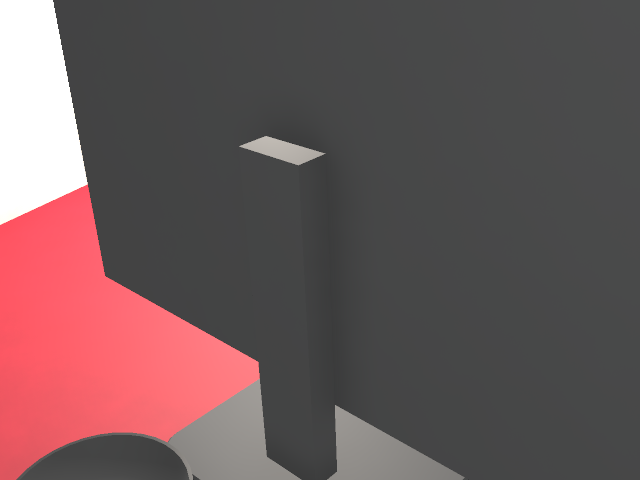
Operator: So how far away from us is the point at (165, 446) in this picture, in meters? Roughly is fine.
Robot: 0.63
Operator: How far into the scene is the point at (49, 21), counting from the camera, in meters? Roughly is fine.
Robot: 1.07
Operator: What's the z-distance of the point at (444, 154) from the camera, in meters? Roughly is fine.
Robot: 0.43
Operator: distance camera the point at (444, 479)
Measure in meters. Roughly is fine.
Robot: 0.61
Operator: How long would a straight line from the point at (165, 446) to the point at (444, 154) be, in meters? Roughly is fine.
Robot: 0.35
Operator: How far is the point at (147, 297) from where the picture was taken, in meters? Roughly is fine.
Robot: 0.74
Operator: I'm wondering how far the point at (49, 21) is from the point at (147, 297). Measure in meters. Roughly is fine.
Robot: 0.53
